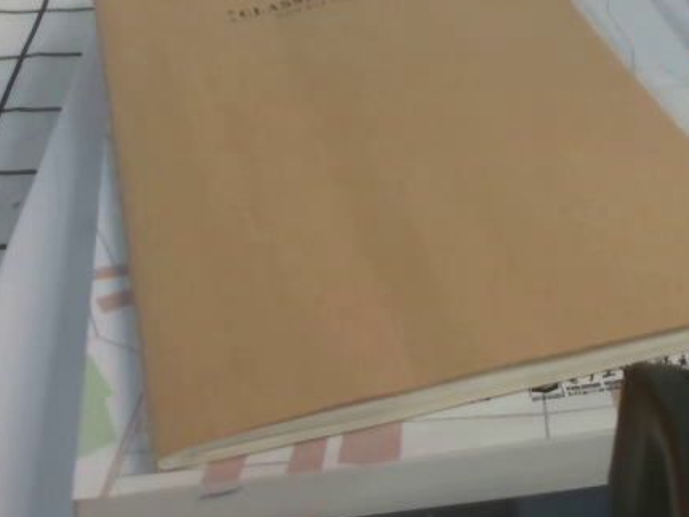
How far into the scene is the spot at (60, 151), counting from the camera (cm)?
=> The depth is 33.9 cm.
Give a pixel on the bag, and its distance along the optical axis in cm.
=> I'd need a view that shows the bag, and this one doesn't.
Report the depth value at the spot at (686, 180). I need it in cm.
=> 26.2 cm or so.
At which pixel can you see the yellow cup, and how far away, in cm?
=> No yellow cup in view, so I can't say.
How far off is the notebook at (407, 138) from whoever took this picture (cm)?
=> 28.6 cm.
